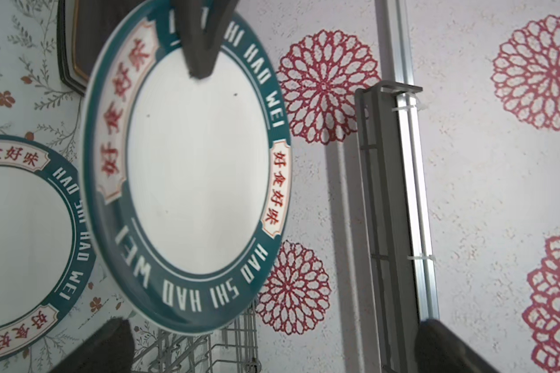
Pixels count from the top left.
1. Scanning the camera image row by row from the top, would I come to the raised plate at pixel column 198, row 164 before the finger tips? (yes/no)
Yes.
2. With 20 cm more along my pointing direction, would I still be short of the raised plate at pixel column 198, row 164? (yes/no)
No.
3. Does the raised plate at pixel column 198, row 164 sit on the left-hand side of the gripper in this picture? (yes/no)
Yes.
